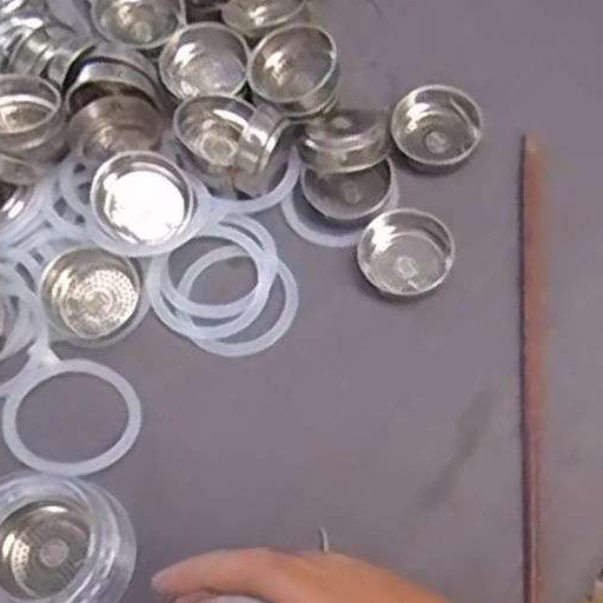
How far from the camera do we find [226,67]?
0.476 metres

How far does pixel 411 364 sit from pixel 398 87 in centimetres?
16.0

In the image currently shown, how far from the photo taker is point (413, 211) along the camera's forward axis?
422mm

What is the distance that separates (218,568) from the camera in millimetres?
304

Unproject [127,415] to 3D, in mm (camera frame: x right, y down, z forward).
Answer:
(-80, 53, 413)

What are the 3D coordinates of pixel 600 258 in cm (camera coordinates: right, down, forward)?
(14.6, -2.2, 41.8)

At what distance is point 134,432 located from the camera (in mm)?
409

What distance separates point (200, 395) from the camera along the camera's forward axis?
41.5cm

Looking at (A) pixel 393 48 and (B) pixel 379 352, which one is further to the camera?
(A) pixel 393 48

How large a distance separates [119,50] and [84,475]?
0.690ft

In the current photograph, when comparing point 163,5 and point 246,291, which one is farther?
point 163,5

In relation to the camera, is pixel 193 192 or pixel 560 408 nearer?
pixel 560 408

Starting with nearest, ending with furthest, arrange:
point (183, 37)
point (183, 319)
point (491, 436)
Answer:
point (491, 436) → point (183, 319) → point (183, 37)

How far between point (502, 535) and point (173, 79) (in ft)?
0.924

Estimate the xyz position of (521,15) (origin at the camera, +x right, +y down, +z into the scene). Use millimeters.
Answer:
(120, -154, 486)

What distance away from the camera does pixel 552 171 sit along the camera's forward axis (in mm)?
439

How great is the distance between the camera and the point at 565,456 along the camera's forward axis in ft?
1.230

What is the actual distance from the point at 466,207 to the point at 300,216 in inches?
3.26

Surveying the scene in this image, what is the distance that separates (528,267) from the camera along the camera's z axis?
1.393 ft

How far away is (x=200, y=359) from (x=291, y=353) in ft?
0.141

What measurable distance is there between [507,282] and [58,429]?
22.2 cm

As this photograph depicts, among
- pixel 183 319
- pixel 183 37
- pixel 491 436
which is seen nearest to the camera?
pixel 491 436

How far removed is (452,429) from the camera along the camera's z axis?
388 millimetres
